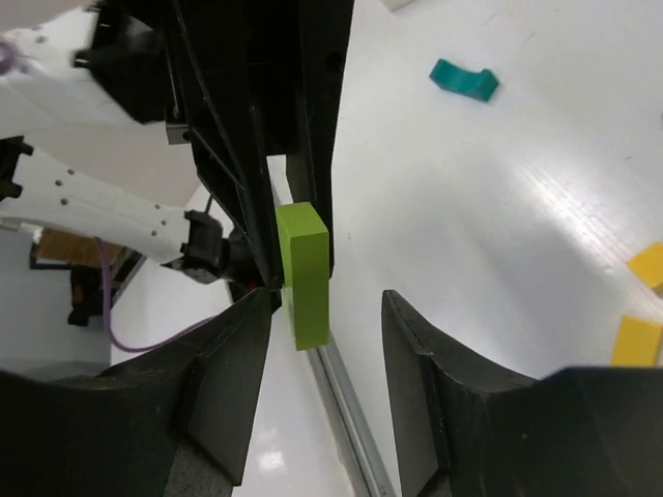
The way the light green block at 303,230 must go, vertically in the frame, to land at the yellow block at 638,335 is down.
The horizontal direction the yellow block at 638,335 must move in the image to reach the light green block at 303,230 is left.
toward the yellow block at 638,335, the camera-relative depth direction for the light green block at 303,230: farther
